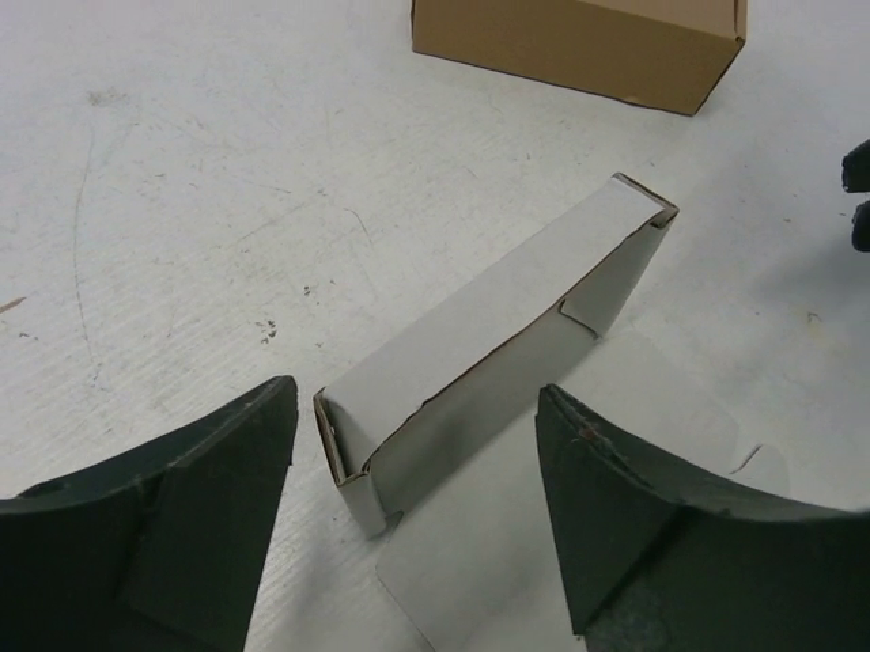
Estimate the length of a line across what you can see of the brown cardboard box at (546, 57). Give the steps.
Real size ≈ 16.2 cm
Opposite edges: (443, 57), (734, 57)
Apparent size = 734 - 443 = 291 px
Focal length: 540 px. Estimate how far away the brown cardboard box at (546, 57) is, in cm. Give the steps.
Depth = focal length * real size / apparent size = 540 * 16.2 / 291 = 30.1 cm
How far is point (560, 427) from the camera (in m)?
0.121
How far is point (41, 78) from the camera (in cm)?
29.1
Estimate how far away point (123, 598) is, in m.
0.070
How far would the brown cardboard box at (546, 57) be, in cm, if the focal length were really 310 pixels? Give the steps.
Depth = focal length * real size / apparent size = 310 * 16.2 / 291 = 17.3 cm
